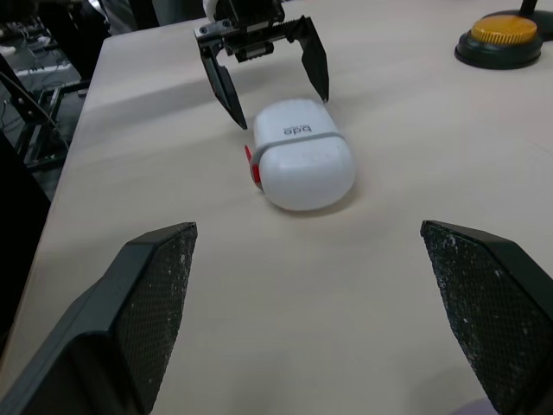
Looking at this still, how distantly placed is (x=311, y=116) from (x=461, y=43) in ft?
0.792

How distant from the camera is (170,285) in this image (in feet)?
0.261

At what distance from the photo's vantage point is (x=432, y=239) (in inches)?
3.87

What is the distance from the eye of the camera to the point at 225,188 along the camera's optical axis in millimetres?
257

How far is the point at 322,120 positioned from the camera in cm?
24.2

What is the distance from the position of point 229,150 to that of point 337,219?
0.125 m

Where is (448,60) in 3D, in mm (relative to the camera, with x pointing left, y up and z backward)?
(-193, 172, -383)

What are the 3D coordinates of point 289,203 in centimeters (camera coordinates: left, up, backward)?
(-0.6, 0.4, -21.8)

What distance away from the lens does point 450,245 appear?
88 mm

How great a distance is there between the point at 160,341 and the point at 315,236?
149 millimetres

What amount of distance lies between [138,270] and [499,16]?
1.495 ft

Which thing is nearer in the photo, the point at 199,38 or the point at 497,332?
the point at 497,332

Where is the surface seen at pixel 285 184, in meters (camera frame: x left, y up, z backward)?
(-0.003, 0.016, -0.211)

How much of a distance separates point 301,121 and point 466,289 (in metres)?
0.184

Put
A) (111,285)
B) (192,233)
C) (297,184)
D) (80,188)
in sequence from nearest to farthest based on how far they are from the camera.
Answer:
1. (111,285)
2. (192,233)
3. (297,184)
4. (80,188)

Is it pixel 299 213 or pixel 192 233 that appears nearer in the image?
pixel 192 233

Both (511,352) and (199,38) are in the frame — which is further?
(199,38)

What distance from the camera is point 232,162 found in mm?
282

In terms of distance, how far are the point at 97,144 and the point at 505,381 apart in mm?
370

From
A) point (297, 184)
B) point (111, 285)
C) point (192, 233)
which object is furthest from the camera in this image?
point (297, 184)

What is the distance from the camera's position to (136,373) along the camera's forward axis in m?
0.062

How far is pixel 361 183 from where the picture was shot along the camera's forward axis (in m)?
0.242

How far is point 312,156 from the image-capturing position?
0.699ft
